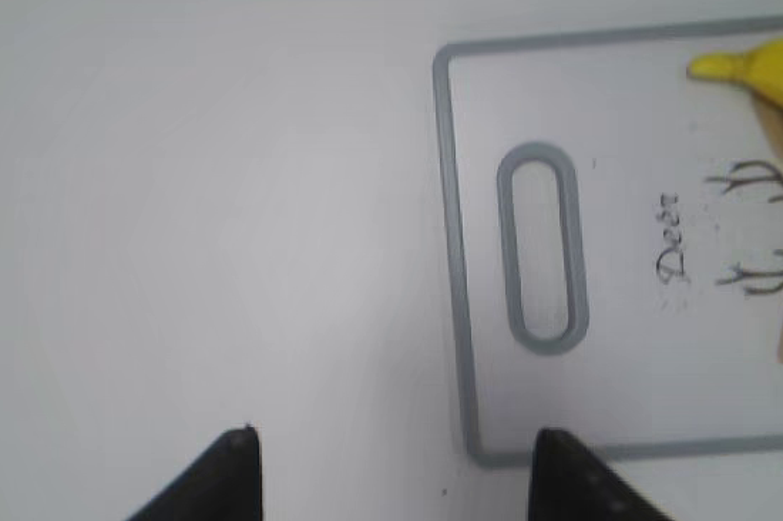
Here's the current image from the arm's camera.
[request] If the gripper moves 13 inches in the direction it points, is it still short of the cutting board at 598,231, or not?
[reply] no
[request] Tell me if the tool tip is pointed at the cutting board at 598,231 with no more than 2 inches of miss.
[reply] no
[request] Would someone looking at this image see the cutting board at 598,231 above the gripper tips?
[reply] yes
